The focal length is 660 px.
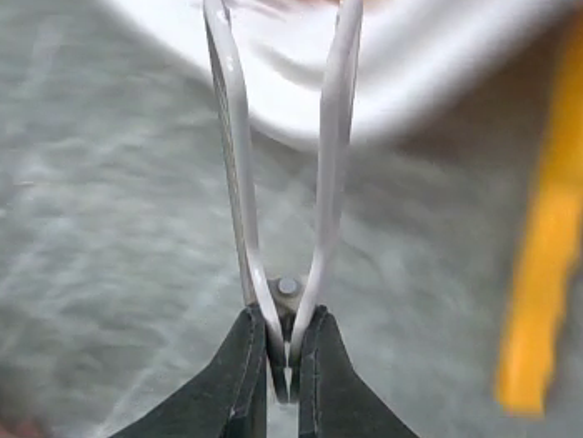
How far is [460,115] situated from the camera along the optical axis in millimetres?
375

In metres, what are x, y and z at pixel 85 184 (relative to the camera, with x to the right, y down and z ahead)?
(-0.126, -0.021, 0.405)

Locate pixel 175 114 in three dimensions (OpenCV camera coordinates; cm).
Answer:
(-7.1, -6.4, 40.5)

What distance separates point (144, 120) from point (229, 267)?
107 mm

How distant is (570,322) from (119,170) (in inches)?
10.79

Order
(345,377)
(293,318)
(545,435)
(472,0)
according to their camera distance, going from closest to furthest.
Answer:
1. (345,377)
2. (293,318)
3. (472,0)
4. (545,435)

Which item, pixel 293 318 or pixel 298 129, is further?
pixel 298 129

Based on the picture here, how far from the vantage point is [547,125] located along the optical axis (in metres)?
0.37

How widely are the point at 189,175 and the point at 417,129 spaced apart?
5.40 inches

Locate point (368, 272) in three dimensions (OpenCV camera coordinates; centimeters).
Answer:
(4.3, 3.0, 36.5)

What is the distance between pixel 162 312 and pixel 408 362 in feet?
0.47

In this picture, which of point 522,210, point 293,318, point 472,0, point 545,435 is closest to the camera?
point 293,318

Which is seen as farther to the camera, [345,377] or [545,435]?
[545,435]

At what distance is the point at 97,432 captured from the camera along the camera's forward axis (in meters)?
0.37

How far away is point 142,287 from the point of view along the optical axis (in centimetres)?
38.5

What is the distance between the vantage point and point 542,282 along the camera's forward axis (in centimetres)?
32.1

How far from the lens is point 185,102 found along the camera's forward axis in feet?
1.33

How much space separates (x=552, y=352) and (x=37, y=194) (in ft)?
1.03

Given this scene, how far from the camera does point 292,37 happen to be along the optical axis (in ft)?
0.87

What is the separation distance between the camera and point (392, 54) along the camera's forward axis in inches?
10.27

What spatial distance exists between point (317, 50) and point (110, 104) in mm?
196

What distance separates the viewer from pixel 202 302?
1.237 feet

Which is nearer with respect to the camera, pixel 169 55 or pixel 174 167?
pixel 169 55
